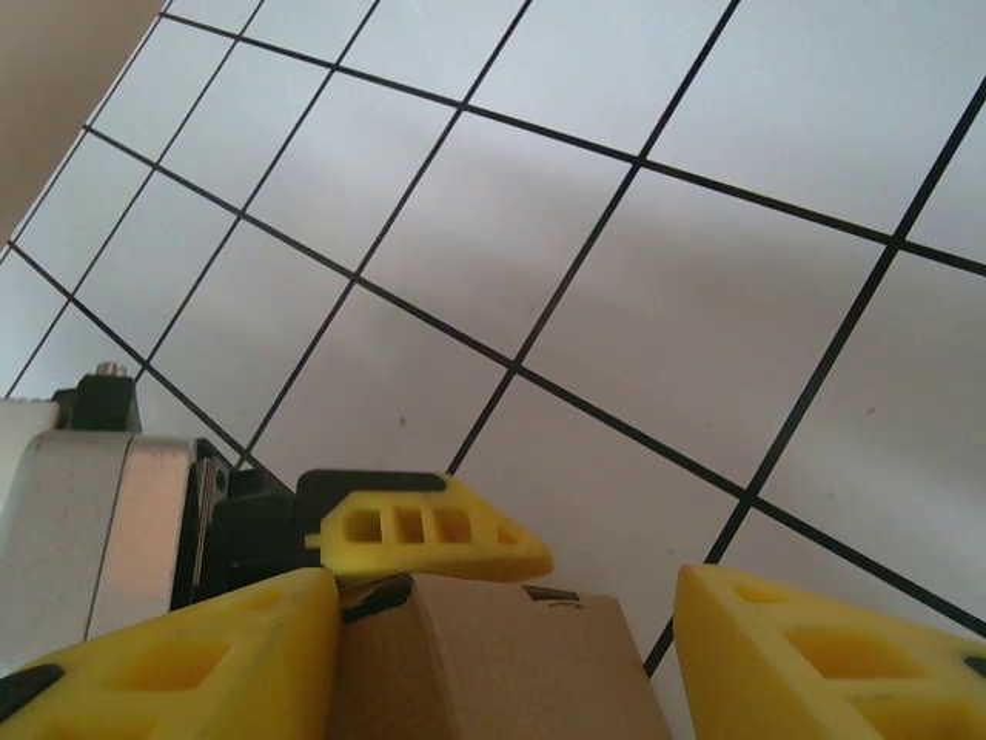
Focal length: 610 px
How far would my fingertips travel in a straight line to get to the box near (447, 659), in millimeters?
About 14mm from the box near (447, 659).
